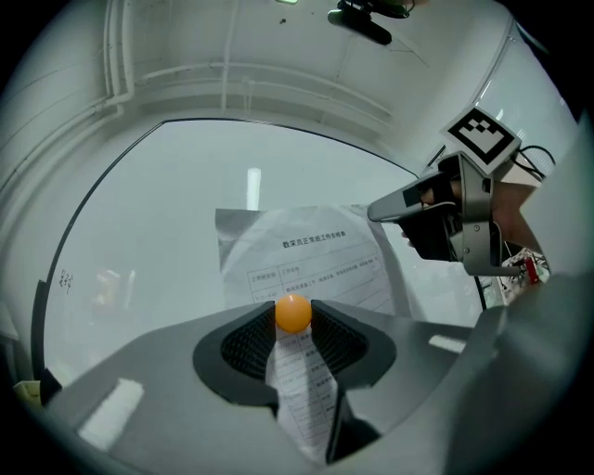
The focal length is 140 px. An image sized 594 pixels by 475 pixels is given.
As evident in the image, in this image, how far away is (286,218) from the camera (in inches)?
7.73

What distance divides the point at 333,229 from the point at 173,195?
0.822 ft

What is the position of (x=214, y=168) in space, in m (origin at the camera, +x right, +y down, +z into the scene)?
(-0.146, -0.121, 0.214)

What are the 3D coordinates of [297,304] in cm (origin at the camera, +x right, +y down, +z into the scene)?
(0.1, 5.2, 10.0)

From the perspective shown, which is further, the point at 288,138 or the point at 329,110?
the point at 329,110

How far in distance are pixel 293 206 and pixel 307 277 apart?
0.11 m

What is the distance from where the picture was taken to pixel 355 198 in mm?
277

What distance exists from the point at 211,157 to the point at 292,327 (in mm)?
309

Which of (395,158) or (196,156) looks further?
(395,158)

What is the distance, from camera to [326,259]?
17.9cm

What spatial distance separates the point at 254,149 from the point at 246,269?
26.5cm

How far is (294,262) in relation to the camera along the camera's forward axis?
165mm

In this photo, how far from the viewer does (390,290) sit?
0.18 metres

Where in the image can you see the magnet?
[293,314]

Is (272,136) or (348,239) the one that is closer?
(348,239)

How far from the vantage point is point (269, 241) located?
0.17 metres

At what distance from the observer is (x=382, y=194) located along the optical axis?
1.081 ft

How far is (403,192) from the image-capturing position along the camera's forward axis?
0.12 m

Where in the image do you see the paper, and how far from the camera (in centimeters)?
(305, 256), 17.3 centimeters
